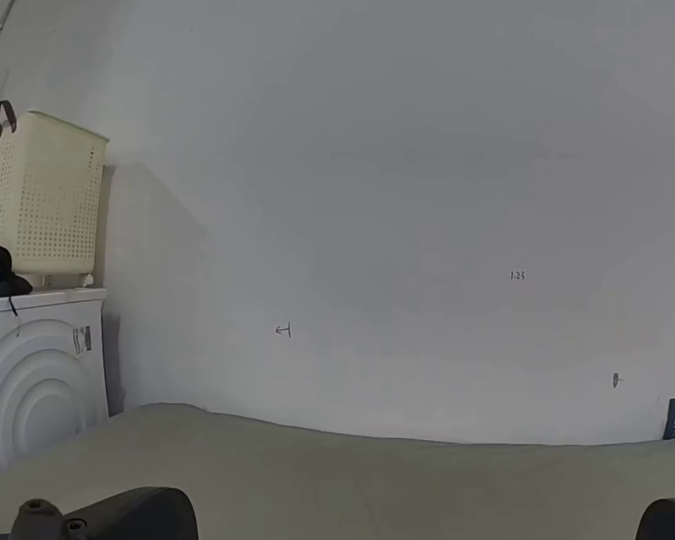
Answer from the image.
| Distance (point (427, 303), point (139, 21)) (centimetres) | 155.8 |
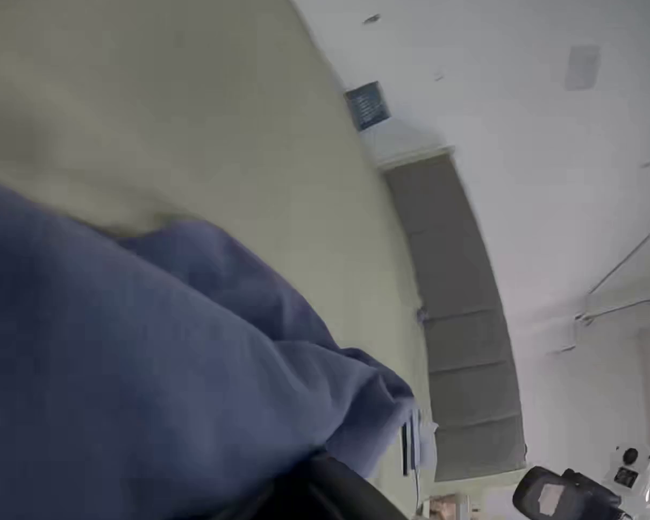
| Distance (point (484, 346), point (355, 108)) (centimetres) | 87.8 |
